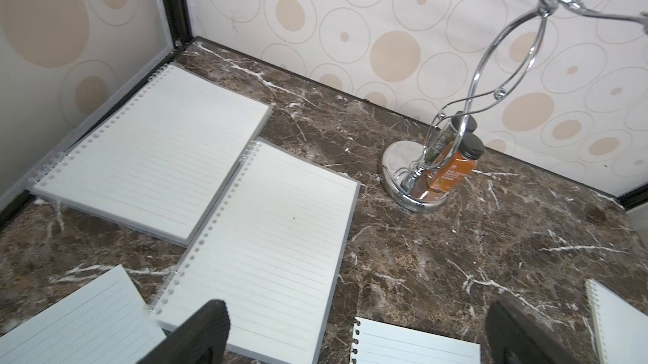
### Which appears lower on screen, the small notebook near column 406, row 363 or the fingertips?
the small notebook near column 406, row 363

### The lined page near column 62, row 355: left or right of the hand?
left

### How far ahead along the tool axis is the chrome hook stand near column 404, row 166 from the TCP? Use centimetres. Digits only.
37.2

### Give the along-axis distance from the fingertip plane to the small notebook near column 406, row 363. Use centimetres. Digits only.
12.5

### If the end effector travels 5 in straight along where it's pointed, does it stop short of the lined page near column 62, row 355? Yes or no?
no

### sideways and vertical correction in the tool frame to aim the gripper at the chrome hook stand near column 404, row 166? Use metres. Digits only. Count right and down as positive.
+0.090, +0.130

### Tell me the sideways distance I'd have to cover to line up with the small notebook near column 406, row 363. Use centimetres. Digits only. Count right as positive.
+6.4

